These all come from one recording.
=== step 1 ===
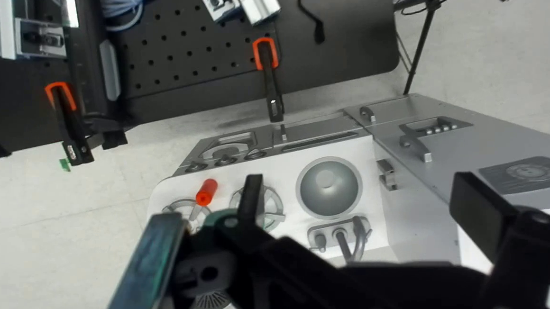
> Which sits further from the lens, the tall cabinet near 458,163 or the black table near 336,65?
the tall cabinet
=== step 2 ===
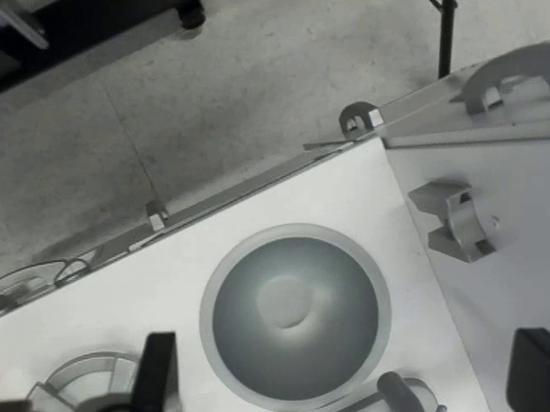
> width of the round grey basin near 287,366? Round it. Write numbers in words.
seventeen centimetres
